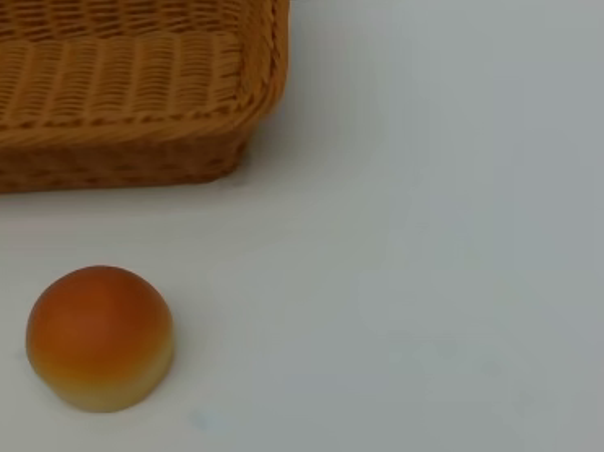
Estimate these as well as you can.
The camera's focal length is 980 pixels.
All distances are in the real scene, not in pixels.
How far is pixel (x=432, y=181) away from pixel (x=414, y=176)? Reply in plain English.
That's roughly 0.011 metres.
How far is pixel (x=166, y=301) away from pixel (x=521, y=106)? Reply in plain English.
That's roughly 0.242 metres.
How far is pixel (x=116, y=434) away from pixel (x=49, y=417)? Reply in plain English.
That's roughly 0.035 metres.
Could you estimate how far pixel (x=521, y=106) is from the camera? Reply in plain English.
The camera is 0.585 metres from pixel (x=521, y=106).
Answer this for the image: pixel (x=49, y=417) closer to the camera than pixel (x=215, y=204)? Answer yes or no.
Yes.
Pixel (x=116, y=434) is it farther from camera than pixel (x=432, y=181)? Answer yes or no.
No.
